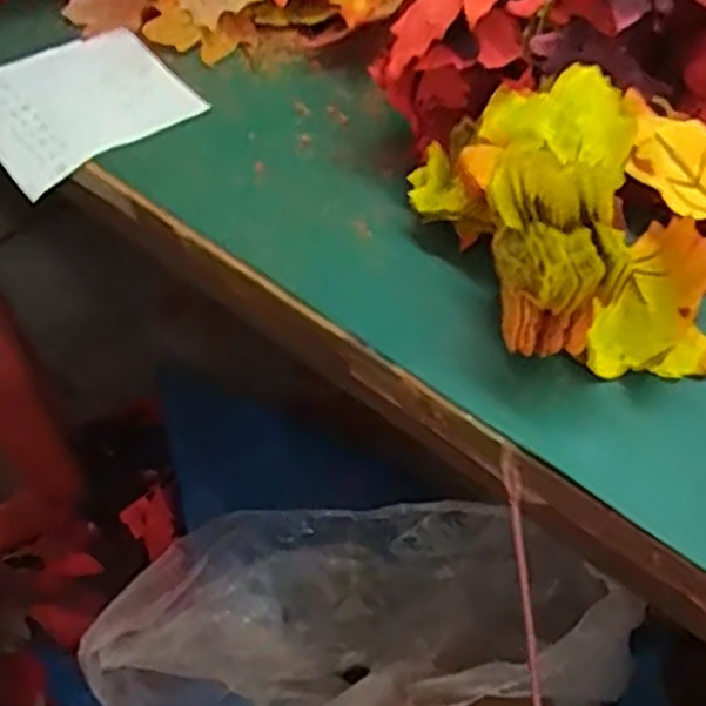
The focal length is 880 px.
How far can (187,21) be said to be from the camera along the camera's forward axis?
0.68 m

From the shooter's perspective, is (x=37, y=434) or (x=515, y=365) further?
(x=37, y=434)

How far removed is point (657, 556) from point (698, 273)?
133mm

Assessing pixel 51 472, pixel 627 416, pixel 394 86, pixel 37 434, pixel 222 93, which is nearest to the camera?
pixel 627 416

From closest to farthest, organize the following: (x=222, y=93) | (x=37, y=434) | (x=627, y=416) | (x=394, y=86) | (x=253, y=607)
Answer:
(x=627, y=416), (x=394, y=86), (x=222, y=93), (x=253, y=607), (x=37, y=434)

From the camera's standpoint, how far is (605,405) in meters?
0.44

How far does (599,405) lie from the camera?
0.44 meters

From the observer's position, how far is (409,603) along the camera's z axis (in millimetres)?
721

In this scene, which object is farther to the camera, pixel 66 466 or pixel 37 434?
pixel 37 434

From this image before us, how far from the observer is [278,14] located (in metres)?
0.71

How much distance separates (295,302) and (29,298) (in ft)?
3.46

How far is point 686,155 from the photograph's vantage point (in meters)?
0.50

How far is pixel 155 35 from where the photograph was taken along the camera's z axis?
0.67 metres

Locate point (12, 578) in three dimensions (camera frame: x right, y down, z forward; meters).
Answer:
(-0.421, 0.279, 1.067)

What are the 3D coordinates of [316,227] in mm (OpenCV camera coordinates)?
(-22, -75, 525)

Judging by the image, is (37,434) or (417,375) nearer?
(417,375)

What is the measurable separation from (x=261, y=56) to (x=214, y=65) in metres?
0.04

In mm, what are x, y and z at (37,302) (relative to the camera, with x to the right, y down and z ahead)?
(-510, -82, 1406)

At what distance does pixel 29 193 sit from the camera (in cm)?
58.6

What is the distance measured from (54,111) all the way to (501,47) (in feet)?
1.03

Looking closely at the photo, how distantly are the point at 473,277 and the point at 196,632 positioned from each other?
40.0 centimetres

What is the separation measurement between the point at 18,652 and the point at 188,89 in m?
0.78

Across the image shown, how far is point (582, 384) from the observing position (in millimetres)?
444
